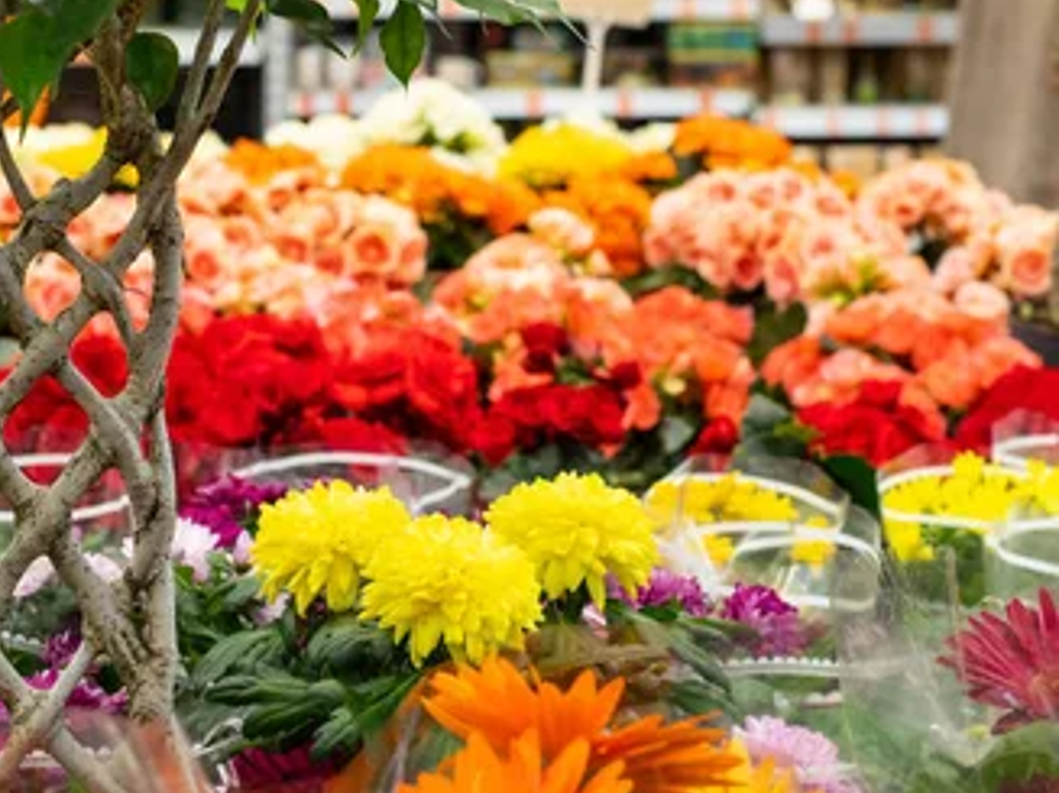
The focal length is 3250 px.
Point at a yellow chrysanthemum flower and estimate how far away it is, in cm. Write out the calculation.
Position in the image: (451, 590)
Opposite edges: (370, 571), (539, 610)
Apparent size = √((539 - 370)² + (610 - 571)²) = 173 px
Physical size ≈ 7.1 cm
Distance from the camera = focal length × physical size / apparent size = 3250 × 7.1 / 173 = 133.4 cm
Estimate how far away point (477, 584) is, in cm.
133.0
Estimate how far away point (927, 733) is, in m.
1.289
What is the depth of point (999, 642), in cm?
136.3
